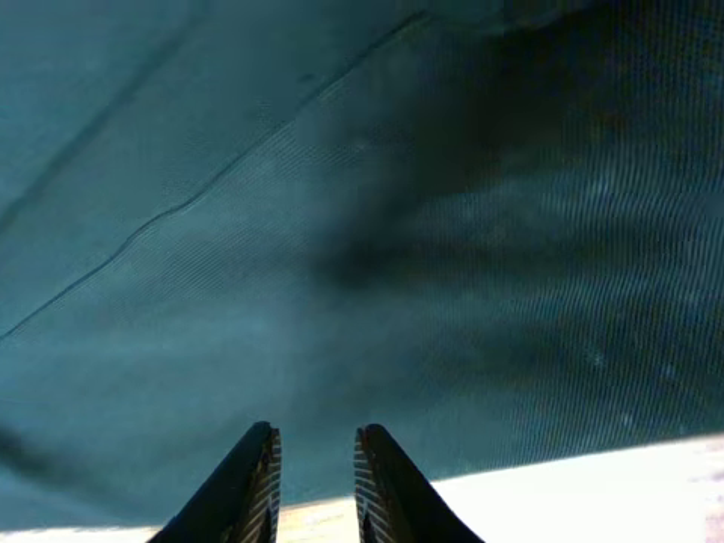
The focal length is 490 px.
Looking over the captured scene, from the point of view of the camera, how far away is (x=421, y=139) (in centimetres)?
10.3

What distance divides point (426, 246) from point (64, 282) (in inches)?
4.60

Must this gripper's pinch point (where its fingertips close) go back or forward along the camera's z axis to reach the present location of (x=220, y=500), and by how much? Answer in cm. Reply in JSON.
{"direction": "back", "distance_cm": 3.3}

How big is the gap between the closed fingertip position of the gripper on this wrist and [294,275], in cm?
4.9

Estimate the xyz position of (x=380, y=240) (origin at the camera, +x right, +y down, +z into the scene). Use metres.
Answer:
(0.004, -0.007, 0.118)

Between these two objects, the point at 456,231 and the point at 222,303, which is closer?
the point at 456,231

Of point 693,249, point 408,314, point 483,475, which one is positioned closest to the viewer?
point 693,249

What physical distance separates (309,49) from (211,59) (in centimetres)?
2.2

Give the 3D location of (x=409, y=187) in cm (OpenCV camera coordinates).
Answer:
(1.0, -1.8, 10.9)

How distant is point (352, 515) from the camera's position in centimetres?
18.8

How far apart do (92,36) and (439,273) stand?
96 mm

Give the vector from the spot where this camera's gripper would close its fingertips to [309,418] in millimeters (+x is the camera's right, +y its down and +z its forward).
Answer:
(-8, 14, 66)

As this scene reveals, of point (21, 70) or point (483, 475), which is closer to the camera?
point (21, 70)

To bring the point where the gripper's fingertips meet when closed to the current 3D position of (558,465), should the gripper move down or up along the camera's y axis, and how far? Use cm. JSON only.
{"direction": "down", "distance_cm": 2.3}

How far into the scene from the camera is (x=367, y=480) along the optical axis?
0.085 metres

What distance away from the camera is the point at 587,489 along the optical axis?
0.152 metres

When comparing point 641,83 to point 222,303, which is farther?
point 222,303

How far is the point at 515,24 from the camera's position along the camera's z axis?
0.088m

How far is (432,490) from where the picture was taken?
6.7cm

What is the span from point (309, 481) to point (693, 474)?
118 mm

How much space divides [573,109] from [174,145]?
0.286 feet

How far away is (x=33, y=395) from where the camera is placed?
0.631 ft

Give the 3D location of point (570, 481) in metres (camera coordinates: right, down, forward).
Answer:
(0.062, 0.063, 0.152)

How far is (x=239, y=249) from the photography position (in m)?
0.128

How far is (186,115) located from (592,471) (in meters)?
0.147

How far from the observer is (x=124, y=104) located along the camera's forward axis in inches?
4.38

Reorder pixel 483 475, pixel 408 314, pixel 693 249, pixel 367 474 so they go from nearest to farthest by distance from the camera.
1. pixel 367 474
2. pixel 693 249
3. pixel 408 314
4. pixel 483 475
